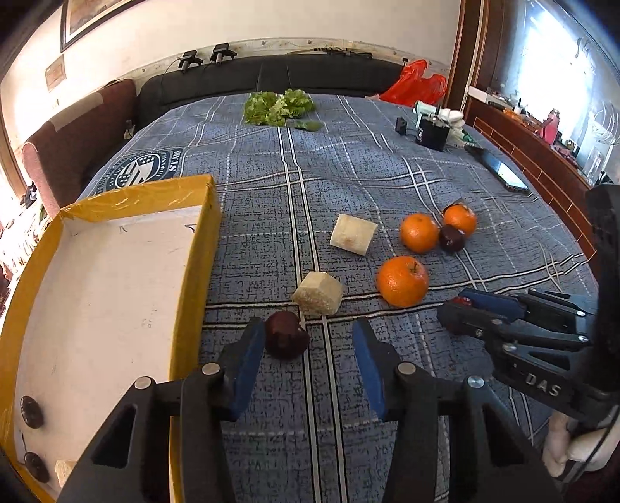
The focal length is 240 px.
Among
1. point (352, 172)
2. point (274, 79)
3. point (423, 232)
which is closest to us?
point (423, 232)

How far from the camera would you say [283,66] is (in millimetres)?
1019

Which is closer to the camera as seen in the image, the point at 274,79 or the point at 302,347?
the point at 302,347

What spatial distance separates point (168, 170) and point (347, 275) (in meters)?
0.28

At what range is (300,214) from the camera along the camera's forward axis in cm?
22.1

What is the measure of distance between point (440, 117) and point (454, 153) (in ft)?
0.25

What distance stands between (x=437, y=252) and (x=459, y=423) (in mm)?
176

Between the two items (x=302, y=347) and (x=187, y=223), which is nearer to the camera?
(x=302, y=347)

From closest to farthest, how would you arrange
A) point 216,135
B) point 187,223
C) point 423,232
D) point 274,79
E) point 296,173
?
point 423,232 < point 187,223 < point 296,173 < point 216,135 < point 274,79

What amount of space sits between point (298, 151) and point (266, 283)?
8.09 inches

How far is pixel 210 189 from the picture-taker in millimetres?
178

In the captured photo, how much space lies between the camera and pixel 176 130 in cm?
36.6

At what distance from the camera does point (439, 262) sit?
0.629ft

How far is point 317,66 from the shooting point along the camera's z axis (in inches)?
41.07

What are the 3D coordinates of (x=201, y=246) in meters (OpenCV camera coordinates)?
(-0.074, -0.010, 0.152)

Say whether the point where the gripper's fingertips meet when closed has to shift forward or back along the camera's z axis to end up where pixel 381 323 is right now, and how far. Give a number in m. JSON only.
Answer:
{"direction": "forward", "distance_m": 0.024}

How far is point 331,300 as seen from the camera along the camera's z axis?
0.14m

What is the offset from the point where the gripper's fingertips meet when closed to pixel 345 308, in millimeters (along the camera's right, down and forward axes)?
(25, -1, 31)

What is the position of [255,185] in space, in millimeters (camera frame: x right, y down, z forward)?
(-59, -82, 249)

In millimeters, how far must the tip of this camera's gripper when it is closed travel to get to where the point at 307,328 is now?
23

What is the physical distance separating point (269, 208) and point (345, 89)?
1.34m

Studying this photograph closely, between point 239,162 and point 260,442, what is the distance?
279mm

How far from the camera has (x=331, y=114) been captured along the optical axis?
429mm

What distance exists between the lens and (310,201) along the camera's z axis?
0.764 ft

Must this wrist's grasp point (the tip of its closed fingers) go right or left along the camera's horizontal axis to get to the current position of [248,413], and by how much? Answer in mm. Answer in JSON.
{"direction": "left", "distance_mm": 35}

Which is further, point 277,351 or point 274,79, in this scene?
point 274,79

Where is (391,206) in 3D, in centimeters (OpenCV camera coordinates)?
(8.3, -5.4, 22.9)
